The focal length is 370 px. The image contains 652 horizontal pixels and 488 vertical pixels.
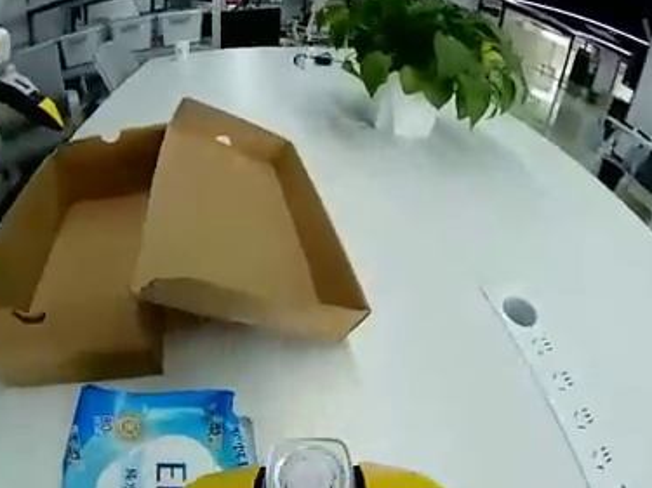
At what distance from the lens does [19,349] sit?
182mm

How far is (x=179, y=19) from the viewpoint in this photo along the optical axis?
1.846 meters

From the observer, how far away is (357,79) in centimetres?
103.6

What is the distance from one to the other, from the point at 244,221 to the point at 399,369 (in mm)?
185

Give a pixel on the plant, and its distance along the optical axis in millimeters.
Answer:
(421, 61), 523 millimeters

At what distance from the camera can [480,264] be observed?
38.3cm

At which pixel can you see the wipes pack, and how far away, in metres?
(143, 461), 0.158 metres

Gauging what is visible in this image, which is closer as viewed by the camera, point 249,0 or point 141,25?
point 141,25

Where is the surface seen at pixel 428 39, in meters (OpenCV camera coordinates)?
(0.162, -0.333, 0.504)

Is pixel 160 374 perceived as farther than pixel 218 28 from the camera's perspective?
No

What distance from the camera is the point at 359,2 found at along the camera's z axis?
503mm

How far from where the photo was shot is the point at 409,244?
1.304 feet

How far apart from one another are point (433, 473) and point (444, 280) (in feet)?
0.648

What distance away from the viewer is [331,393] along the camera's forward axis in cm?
24.7

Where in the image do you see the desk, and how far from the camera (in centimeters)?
(447, 278), 35.9 centimeters

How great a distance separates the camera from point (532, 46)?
472.5 centimetres

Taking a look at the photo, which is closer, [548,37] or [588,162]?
[588,162]

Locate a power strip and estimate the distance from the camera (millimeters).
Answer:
[560, 408], 245 millimeters

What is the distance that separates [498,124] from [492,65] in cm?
41.0

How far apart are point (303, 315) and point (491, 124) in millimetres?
848

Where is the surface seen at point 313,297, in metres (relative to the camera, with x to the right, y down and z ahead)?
(-0.010, 0.044, 0.300)

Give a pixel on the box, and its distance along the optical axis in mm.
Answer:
[126, 252], 341 mm
